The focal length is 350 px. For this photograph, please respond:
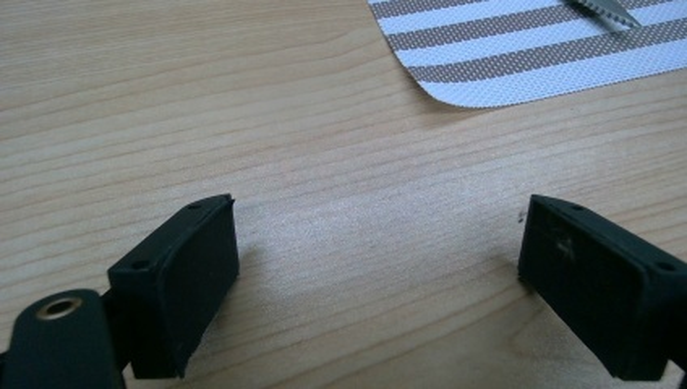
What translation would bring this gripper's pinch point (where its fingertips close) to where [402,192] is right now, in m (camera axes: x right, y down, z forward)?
(0.009, -0.008, 0.000)

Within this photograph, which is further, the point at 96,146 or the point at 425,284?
the point at 96,146

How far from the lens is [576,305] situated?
7.3cm

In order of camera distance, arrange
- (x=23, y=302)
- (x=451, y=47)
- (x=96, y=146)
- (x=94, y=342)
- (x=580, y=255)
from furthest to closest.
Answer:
(x=451, y=47), (x=96, y=146), (x=23, y=302), (x=580, y=255), (x=94, y=342)

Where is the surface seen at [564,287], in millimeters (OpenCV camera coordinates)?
(48, 20, 75)

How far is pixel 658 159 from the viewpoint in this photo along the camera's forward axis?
120mm

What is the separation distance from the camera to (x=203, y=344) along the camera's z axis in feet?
0.302

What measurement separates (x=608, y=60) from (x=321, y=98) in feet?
0.384

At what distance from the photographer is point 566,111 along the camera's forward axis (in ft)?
0.425

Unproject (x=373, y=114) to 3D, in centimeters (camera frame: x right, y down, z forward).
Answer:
(1.1, -3.0, 12.9)

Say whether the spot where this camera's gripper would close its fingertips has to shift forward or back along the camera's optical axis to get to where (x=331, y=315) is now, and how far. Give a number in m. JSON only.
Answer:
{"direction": "back", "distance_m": 0.017}

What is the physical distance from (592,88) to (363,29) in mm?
94

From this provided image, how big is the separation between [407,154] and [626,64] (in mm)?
102

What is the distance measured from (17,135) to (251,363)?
4.63 inches

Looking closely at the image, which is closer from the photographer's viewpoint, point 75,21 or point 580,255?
point 580,255

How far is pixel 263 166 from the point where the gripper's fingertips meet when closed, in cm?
4.1

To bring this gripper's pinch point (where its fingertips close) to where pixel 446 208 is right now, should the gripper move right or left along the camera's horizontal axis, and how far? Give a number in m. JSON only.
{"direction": "right", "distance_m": 0.023}

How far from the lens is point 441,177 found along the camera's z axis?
0.382 feet

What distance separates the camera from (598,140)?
123mm

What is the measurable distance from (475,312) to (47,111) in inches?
6.39

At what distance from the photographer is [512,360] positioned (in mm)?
91

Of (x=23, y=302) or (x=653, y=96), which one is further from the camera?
(x=653, y=96)

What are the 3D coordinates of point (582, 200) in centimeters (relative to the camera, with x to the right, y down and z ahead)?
(7.7, 0.2, 11.2)

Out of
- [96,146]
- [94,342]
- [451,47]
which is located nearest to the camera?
[94,342]

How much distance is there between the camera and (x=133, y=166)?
0.118 meters

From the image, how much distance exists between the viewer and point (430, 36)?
14.8 cm

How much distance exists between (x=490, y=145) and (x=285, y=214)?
7.4cm
